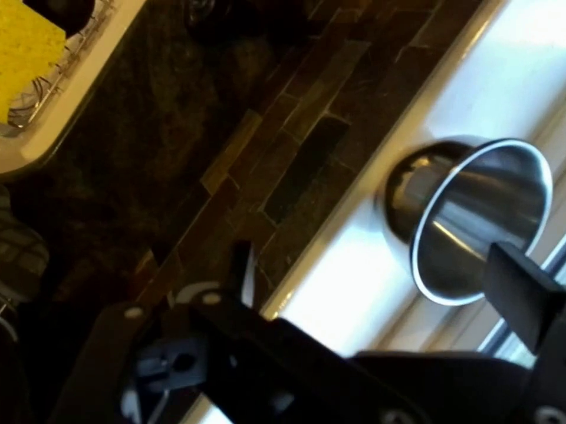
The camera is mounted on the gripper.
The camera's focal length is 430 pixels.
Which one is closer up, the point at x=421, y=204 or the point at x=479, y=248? It's the point at x=421, y=204.
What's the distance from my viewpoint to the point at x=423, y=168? I'd say 218 mm.
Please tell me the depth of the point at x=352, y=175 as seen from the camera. 295 mm, roughly.
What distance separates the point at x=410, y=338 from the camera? Approximately 299 mm.
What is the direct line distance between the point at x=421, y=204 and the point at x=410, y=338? It comes to 134 mm.
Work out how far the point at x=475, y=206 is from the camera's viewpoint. It's about 258 mm away.
